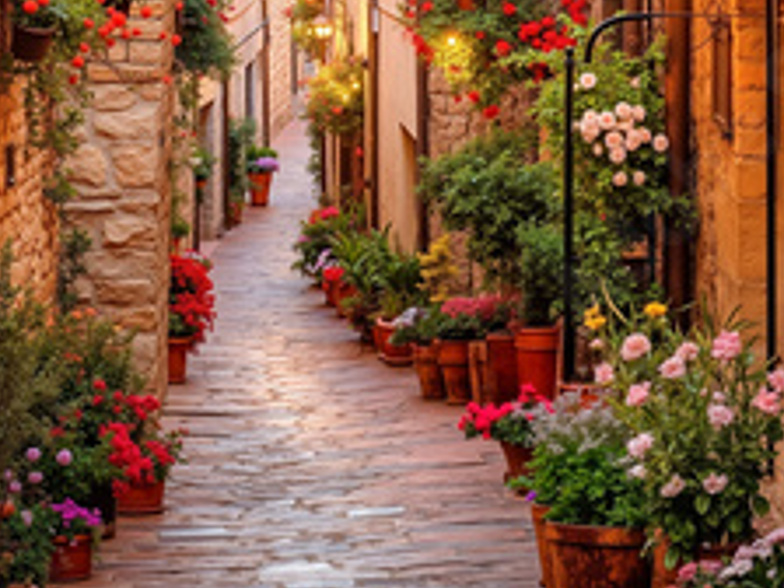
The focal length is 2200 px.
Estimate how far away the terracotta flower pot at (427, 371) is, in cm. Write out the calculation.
Edges: (421, 343), (432, 400)
Physical size ≈ 39.0 cm
Size in pixels = √((432 - 421)² + (400 - 343)²) = 58 px
Distance from the camera = focal length × physical size / size in pixels = 2200 × 39.0 / 58 = 1479.3 cm
